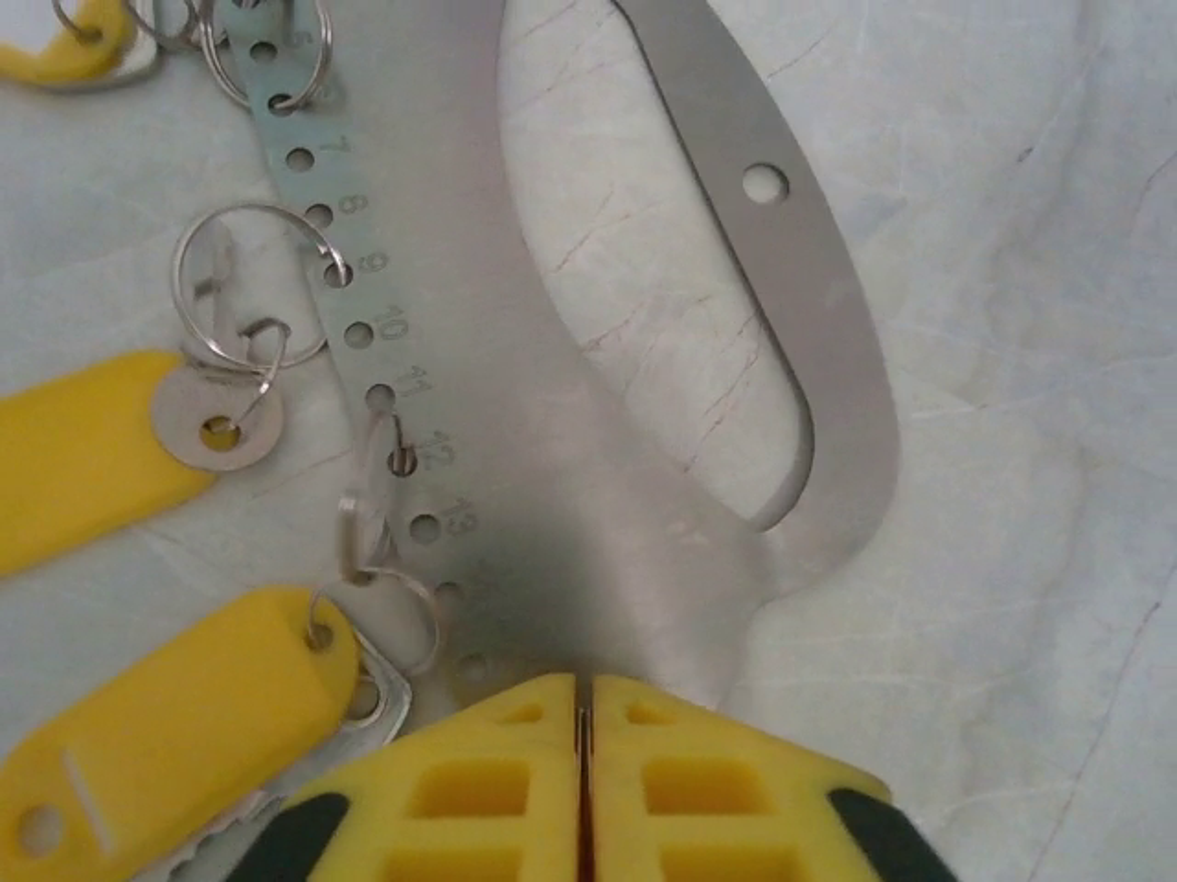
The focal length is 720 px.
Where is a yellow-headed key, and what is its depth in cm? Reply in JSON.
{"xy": [194, 726], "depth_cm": 9.0}
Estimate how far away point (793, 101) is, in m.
0.125
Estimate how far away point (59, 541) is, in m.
0.095
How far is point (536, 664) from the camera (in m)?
0.101
